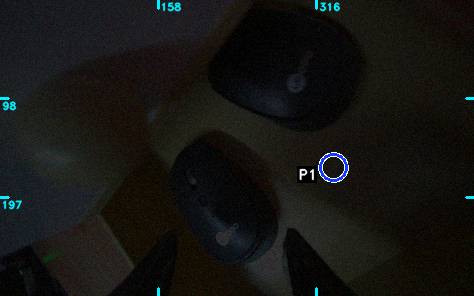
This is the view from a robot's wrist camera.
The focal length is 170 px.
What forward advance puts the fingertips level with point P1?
~1.4 inches.

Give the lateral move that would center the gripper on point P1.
2.8 inches right.

